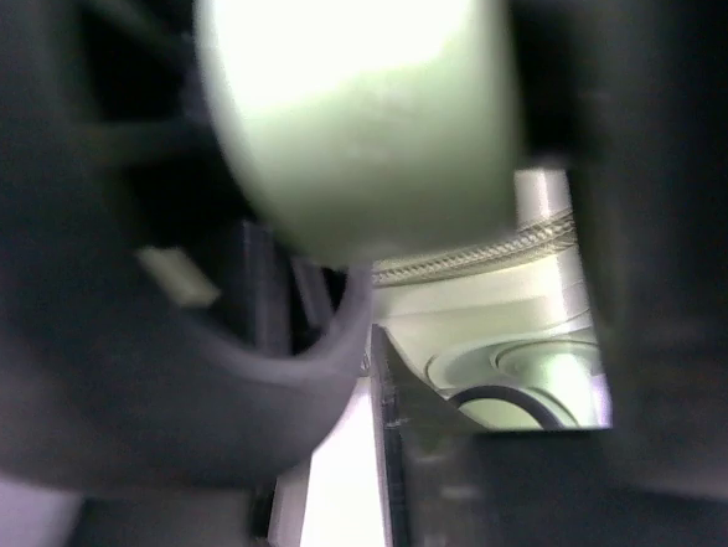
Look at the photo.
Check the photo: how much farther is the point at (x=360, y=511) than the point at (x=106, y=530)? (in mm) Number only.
174
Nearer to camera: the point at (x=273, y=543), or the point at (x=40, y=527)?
point at (x=40, y=527)
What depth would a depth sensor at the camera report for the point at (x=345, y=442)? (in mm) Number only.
231
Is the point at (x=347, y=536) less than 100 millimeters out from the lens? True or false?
false
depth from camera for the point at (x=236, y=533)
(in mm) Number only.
63
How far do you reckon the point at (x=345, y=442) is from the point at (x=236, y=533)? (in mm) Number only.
175
